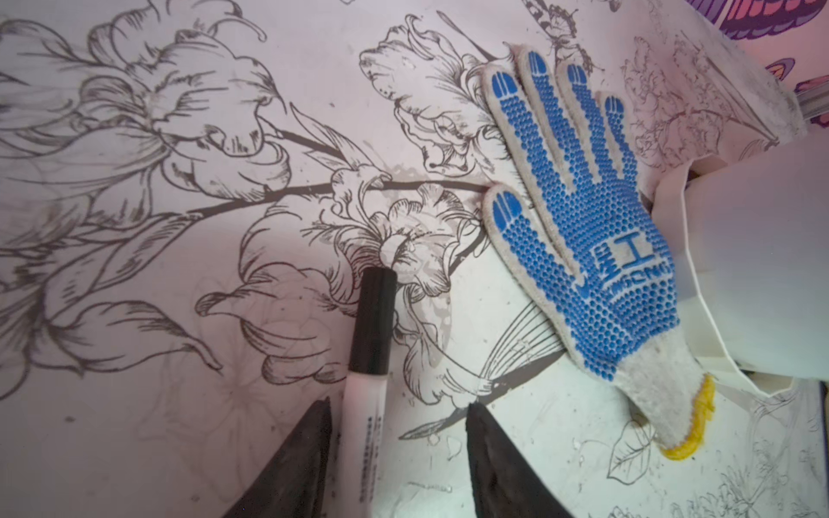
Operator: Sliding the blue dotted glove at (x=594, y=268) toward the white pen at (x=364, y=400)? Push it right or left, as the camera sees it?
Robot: left
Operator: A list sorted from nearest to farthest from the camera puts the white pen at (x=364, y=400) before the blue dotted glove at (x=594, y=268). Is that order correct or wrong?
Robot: correct
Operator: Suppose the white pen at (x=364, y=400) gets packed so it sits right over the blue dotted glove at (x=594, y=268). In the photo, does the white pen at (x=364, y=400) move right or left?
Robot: right
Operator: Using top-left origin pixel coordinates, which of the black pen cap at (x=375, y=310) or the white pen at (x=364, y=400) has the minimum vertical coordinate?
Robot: the black pen cap
